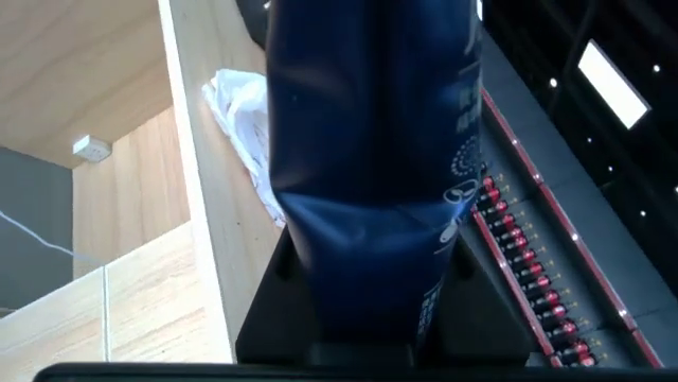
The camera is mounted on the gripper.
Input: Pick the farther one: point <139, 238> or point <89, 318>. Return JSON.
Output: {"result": "point <139, 238>"}
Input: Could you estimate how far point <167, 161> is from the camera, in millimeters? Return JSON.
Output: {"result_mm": 1211}
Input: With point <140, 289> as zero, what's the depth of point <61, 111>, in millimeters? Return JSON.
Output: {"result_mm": 796}
